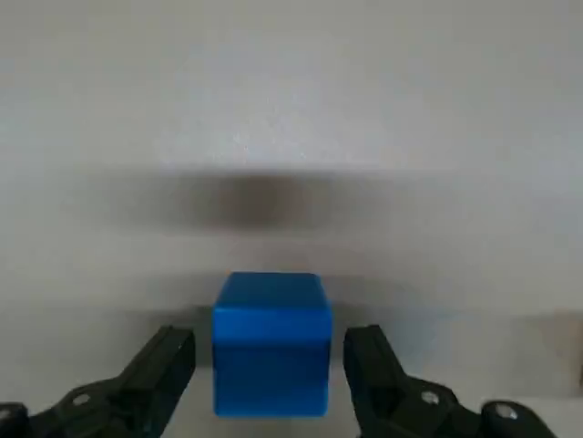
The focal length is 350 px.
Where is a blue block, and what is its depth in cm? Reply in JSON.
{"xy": [271, 318], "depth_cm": 14.0}
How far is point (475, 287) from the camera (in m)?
0.196
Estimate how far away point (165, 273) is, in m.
0.187
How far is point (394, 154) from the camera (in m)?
0.184
